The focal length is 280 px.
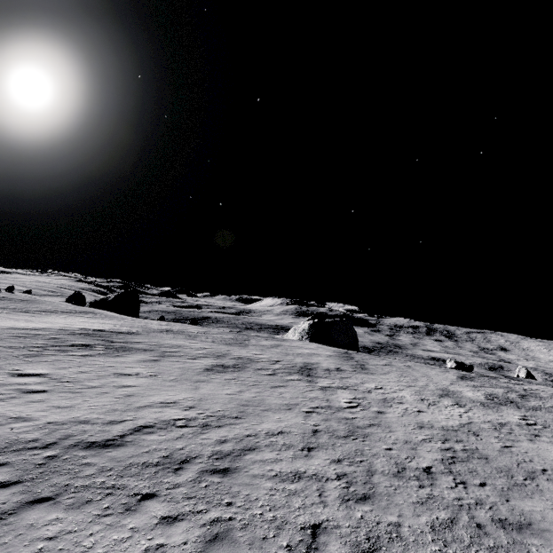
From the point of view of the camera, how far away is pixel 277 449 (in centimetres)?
1016

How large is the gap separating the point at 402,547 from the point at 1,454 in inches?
418

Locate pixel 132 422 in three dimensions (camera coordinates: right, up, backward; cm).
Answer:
(-552, -567, -1082)

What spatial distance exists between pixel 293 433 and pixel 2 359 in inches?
707

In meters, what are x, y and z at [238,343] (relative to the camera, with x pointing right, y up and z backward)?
(-4.92, -8.84, -36.35)

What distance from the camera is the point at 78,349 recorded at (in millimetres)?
22194

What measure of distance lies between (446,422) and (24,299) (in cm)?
6725

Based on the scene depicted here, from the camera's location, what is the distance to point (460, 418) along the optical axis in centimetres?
1690

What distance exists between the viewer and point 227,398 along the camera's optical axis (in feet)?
50.3

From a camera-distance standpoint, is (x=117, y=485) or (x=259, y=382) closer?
(x=117, y=485)

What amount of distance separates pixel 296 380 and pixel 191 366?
823cm

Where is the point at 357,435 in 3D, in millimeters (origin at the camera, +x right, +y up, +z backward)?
(3554, -7060, -12435)

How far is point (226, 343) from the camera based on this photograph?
3585cm

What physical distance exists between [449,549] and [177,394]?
1245 cm

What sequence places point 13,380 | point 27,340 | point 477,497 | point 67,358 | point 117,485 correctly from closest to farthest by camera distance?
1. point 117,485
2. point 477,497
3. point 13,380
4. point 67,358
5. point 27,340

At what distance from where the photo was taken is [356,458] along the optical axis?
10266mm

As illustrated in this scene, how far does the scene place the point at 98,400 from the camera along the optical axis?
12641 millimetres

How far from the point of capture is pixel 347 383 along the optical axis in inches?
902

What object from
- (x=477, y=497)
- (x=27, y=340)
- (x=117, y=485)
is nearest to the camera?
(x=117, y=485)

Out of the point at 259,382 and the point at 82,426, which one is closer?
the point at 82,426

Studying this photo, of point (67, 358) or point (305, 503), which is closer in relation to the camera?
point (305, 503)

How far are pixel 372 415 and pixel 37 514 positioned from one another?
46.8 ft

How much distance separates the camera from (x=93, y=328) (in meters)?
33.0
